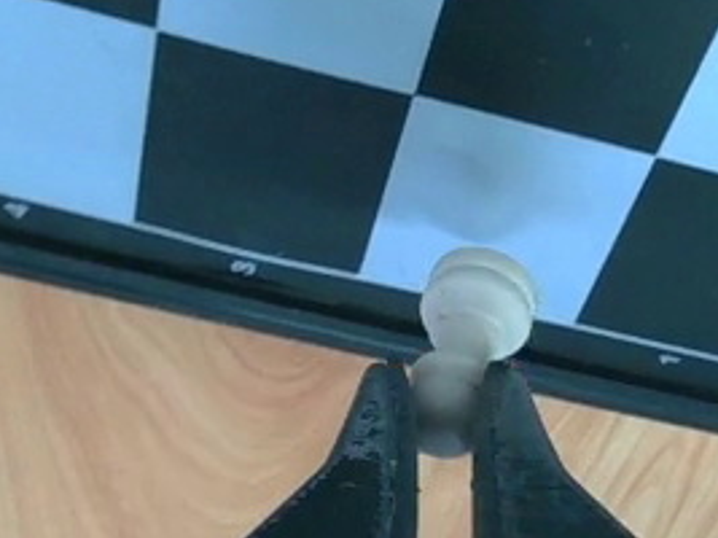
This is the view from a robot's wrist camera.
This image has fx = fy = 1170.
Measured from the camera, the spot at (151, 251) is 7.3 inches away.
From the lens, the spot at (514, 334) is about 5.9 inches away.
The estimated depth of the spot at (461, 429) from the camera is 5.2 inches.
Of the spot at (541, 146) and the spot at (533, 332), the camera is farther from the spot at (533, 332).
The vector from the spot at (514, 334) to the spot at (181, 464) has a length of 4.8 inches.
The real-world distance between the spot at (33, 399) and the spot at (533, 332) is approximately 4.4 inches.
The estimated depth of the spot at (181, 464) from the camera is 10.0 inches.
